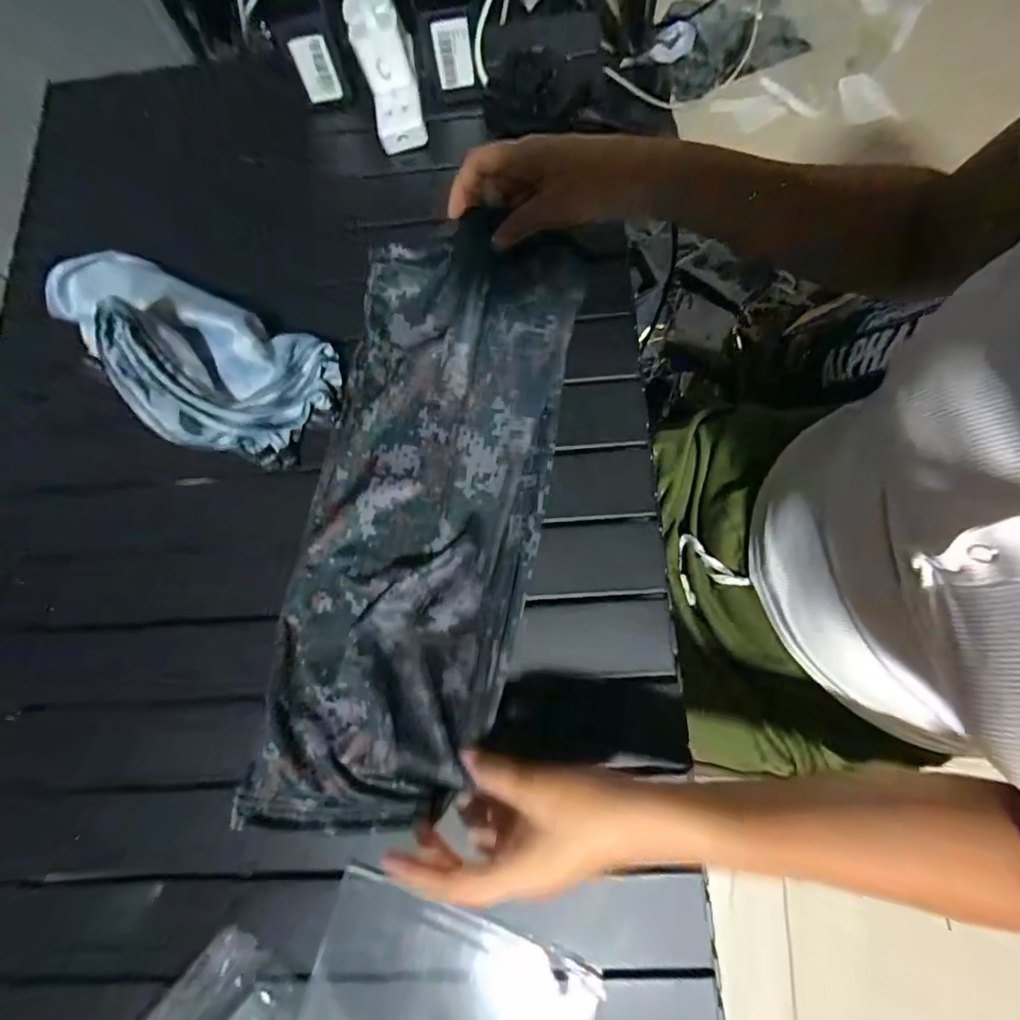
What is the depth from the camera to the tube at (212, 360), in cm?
36.3
